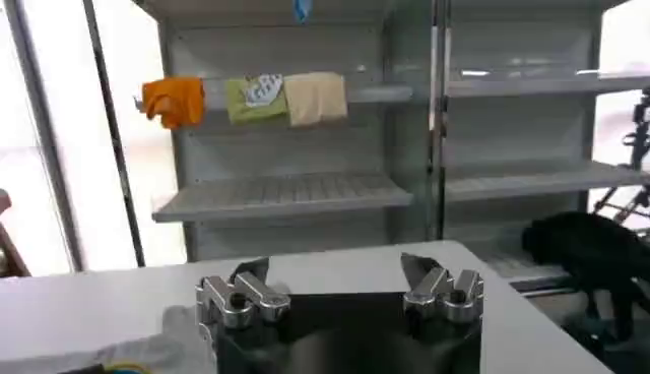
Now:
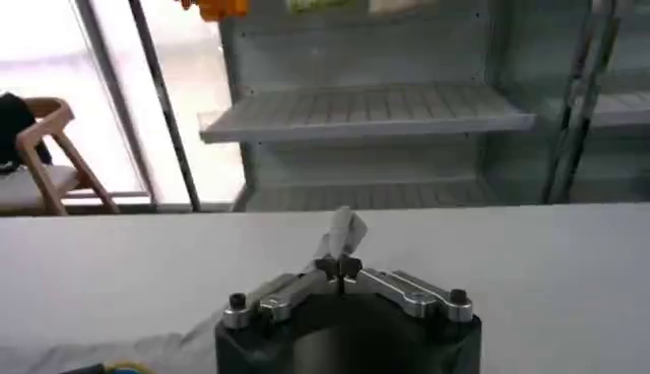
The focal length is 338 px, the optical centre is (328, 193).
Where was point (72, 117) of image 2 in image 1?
[9, 204]
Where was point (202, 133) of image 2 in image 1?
[154, 214]
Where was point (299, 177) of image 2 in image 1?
[237, 253]
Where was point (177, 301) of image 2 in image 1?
[165, 308]
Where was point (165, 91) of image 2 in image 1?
[127, 180]
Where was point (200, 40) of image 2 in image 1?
[153, 136]
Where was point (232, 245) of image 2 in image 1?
[197, 278]
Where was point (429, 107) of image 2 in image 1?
[340, 190]
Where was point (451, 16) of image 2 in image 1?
[353, 125]
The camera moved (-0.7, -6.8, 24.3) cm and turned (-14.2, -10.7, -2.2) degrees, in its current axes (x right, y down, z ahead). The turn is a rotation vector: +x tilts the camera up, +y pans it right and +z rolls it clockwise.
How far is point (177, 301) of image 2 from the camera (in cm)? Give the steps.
Match in image 1: (165, 308)
Lens distortion: small
Corrected for the turn = (165, 308) rotated by (14.2, 10.7, 2.2) degrees = (241, 211)
Parallax in y = 211 - 301 = -90 px
Pixels from centre = 211 - 193 = 18 px
Depth = (focal length * move down - pixels from centre * move ahead) / parallax = (338 * (-6.8) - 18 * 24.3) / (-90) = (-2298.4 - 437.4) / (-90) = -2735.8 / (-90) = 30.4 cm
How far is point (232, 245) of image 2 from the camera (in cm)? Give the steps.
Match in image 1: (197, 278)
Lens distortion: small
Corrected for the turn = (197, 278) rotated by (14.2, 10.7, 2.2) degrees = (267, 187)
Parallax in y = 187 - 245 = -58 px
Pixels from centre = 187 - 193 = -6 px
Depth = (focal length * move down - pixels from centre * move ahead) / parallax = (338 * (-6.8) - (-6) * 24.3) / (-58) = (-2298.4 - (-145.8)) / (-58) = -2152.6 / (-58) = 37.1 cm
